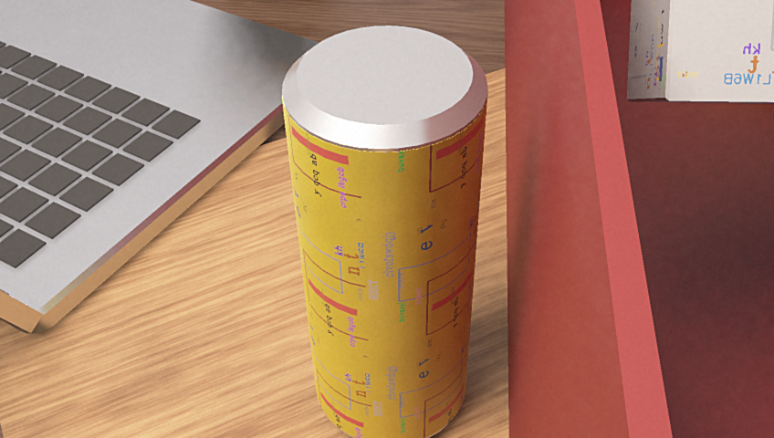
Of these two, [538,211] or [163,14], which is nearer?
[538,211]

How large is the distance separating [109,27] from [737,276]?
340 millimetres

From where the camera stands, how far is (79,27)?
0.480 metres

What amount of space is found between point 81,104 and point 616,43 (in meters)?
0.277

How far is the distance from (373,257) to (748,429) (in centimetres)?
15.4

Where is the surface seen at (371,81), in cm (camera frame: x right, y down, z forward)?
(-0.4, -3.5, 22.4)

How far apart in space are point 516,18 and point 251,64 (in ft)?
0.463

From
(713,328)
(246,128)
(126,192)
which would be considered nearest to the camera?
(713,328)

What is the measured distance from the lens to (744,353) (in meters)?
0.323

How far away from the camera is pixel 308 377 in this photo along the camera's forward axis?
322 mm

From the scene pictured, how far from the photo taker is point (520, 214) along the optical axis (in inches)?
11.81

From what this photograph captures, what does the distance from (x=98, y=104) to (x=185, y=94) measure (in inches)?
1.63

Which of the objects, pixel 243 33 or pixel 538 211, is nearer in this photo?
pixel 538 211

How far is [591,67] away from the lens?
16.3 cm

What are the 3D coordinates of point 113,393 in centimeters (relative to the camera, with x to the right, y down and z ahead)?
(-9.8, 6.3, 31.8)

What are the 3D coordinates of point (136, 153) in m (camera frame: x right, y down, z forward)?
(-0.112, -0.029, 0.398)

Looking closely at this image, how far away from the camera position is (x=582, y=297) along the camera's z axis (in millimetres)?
148

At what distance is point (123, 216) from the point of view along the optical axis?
1.211 ft

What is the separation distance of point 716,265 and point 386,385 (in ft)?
0.523

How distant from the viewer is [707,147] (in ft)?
1.348

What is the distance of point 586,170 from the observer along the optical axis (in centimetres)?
15.1

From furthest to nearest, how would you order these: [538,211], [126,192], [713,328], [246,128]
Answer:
[246,128], [126,192], [713,328], [538,211]
